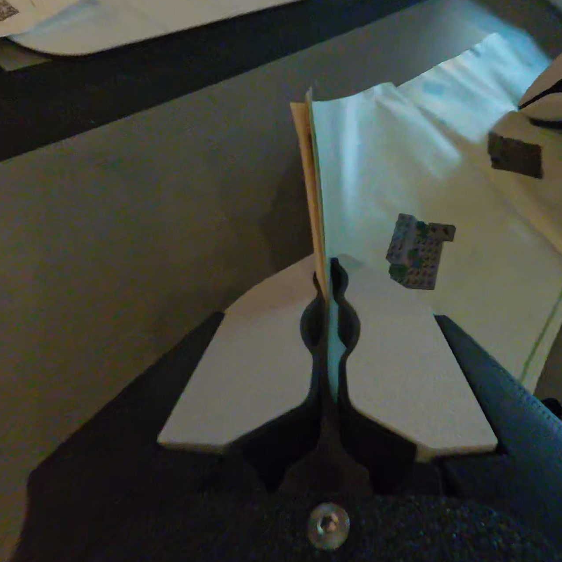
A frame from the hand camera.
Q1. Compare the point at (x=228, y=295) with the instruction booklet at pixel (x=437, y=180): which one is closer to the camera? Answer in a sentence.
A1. Comparing the point at (x=228, y=295) with the instruction booklet at pixel (x=437, y=180), the nearer to the camera is the point at (x=228, y=295).

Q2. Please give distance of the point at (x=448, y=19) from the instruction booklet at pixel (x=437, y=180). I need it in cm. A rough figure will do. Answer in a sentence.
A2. Taking depth into account, the point at (x=448, y=19) and the instruction booklet at pixel (x=437, y=180) are 22 cm apart.

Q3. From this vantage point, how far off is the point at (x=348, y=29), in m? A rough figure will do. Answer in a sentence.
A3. Looking through the camera, the point at (x=348, y=29) is about 0.28 m away.

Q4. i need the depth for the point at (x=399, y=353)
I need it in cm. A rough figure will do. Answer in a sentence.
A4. From the viewpoint of this photo, the point at (x=399, y=353) is 8 cm away.

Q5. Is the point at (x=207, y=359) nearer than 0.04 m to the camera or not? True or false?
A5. False

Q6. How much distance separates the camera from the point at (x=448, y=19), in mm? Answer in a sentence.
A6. From where the picture was taken, the point at (x=448, y=19) is about 319 mm away.

